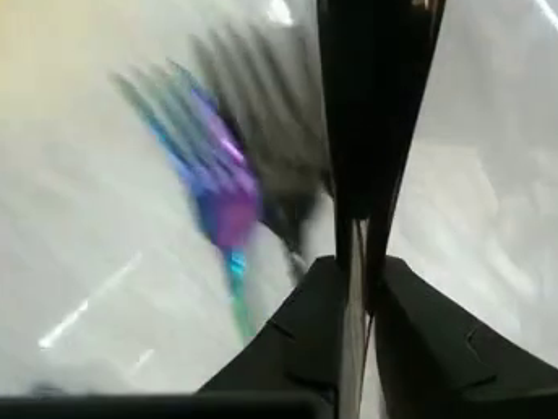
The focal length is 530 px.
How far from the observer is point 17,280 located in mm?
217

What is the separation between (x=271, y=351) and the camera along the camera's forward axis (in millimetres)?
68

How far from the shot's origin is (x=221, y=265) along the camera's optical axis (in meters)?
0.190

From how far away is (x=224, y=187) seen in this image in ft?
0.584

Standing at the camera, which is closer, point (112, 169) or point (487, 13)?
point (487, 13)

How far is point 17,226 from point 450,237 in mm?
159

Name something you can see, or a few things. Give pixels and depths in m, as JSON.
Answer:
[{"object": "dark grey metal fork", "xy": [287, 164], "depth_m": 0.169}]

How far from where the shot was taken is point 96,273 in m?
0.206

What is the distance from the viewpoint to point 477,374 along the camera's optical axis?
0.204ft

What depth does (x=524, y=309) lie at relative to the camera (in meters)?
0.167

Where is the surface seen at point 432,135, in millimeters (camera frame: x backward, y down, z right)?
(-154, -22, 46)

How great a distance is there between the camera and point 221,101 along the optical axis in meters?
0.167

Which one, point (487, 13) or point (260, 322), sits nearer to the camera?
point (487, 13)

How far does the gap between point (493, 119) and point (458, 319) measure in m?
0.089

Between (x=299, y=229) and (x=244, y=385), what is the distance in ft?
0.388

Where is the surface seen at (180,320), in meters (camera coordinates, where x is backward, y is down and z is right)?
(-0.204, 0.042, -0.037)

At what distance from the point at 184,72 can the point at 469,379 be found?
0.133 metres

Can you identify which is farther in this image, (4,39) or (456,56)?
(4,39)
